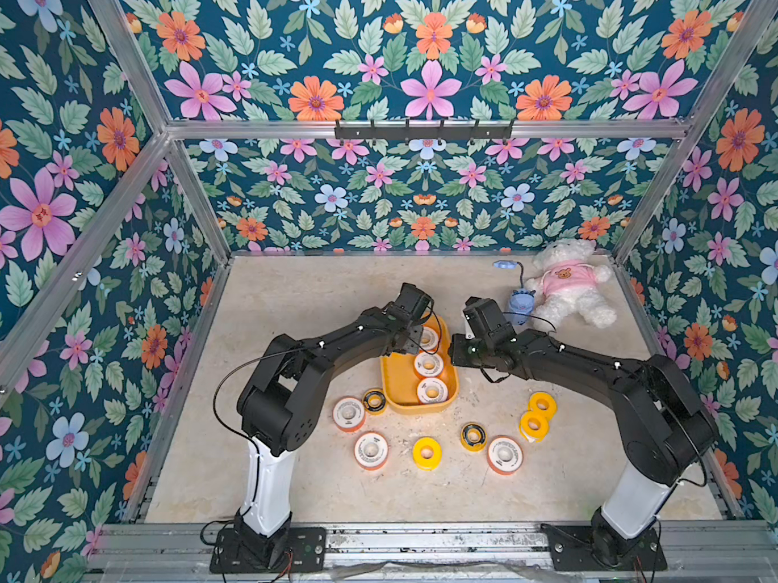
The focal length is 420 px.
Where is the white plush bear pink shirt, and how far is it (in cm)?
(567, 280), 105.9 cm
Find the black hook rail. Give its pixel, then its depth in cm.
(371, 133), 93.7 cm
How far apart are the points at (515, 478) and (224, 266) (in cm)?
97.5
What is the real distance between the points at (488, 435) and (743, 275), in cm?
60.6
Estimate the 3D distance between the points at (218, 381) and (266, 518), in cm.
43.8
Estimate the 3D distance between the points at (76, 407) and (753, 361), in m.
1.272
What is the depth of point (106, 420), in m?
0.800
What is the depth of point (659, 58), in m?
0.845
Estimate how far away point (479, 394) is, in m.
0.950
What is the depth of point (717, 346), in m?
0.907
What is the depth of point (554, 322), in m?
1.001
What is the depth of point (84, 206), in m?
0.745
